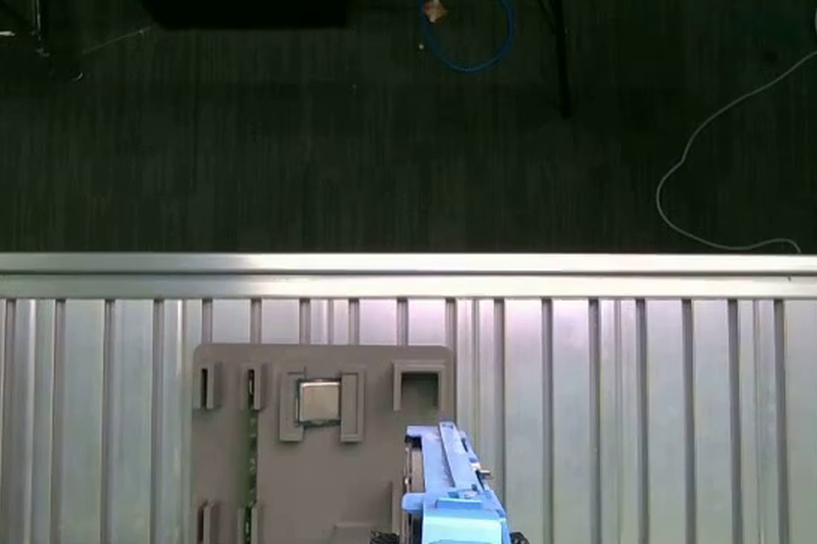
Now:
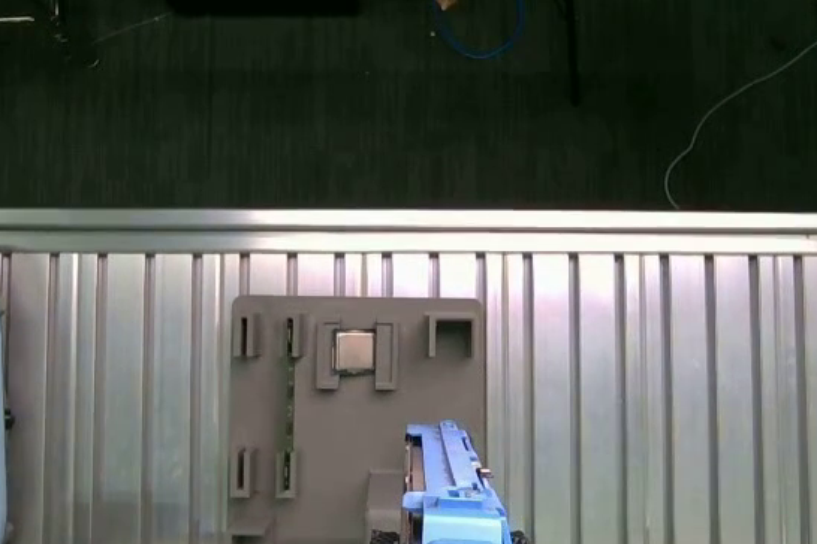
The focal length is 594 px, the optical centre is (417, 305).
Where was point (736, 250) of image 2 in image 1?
[715, 294]
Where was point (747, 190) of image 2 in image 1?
[740, 204]
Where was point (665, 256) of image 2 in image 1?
[641, 300]
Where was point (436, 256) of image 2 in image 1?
[404, 301]
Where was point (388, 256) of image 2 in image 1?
[355, 301]
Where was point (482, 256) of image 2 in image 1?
[452, 301]
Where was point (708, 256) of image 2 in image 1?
[686, 300]
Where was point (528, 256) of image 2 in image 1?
[500, 301]
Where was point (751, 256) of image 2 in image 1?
[731, 300]
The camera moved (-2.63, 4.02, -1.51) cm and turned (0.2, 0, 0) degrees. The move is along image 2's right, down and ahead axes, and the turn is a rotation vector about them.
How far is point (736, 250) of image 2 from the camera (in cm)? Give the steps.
Same point in image 1: (715, 294)
Lens distortion: small
With the camera's turn undone = (715, 294) rotated by (-0.2, 0, 0) degrees = (715, 296)
Disparity in y = 296 − 250 = 46 px
Pixels from centre = 296 − 305 = -9 px
Depth = (focal length × move down − pixels from centre × move ahead) / disparity = (594 × 4.02 − (-9) × (-1.51)) / 46 = (2387.88 − 13.59) / 46 = 2374.29 / 46 = 51.6 cm
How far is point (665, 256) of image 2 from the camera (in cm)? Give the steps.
Same point in image 1: (641, 300)
Lens distortion: small
With the camera's turn undone = (641, 300) rotated by (-0.2, 0, 0) degrees = (641, 302)
Disparity in y = 302 − 256 = 46 px
Pixels from centre = 302 − 305 = -3 px
Depth = (focal length × move down − pixels from centre × move ahead) / disparity = (594 × 4.02 − (-3) × (-1.51)) / 46 = (2387.88 − 4.53) / 46 = 2383.35 / 46 = 51.8 cm
